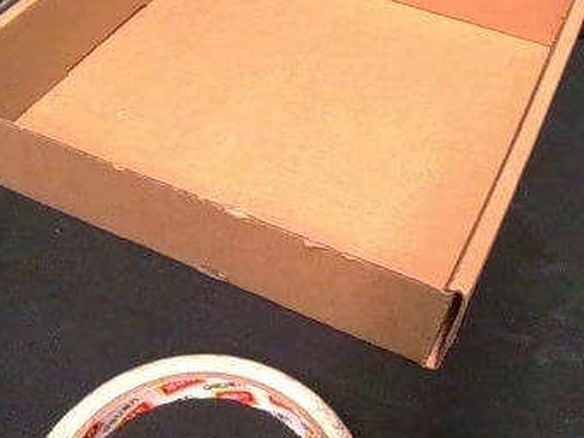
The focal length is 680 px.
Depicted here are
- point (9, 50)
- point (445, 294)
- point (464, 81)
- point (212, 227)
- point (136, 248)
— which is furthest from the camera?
point (464, 81)

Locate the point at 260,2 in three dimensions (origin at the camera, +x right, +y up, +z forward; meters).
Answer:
(-0.016, 0.107, 0.347)

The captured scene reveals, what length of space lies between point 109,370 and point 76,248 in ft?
0.172

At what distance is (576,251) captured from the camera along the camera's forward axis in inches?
9.58

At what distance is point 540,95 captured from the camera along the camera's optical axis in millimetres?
235

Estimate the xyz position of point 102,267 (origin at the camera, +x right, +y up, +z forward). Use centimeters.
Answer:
(-6.6, -1.7, 23.3)

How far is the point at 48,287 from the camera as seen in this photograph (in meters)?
0.226

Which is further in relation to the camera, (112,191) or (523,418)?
(112,191)

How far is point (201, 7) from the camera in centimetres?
34.3

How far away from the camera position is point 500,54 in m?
0.324

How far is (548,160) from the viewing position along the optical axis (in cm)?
27.6

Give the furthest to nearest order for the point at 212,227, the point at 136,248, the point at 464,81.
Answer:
1. the point at 464,81
2. the point at 136,248
3. the point at 212,227

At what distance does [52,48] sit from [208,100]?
2.69 inches

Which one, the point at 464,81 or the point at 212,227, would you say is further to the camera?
the point at 464,81

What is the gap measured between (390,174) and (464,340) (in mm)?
77

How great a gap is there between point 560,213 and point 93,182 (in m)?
0.170

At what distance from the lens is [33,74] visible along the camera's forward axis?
0.283 m

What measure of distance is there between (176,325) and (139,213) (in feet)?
0.128

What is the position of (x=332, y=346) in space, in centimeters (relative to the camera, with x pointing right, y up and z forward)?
(1.3, -4.1, 21.4)

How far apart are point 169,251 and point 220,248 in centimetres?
2.6

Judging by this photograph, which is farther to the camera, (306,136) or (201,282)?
(306,136)

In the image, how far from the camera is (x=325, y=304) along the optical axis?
8.31 inches

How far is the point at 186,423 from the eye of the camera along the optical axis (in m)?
0.195
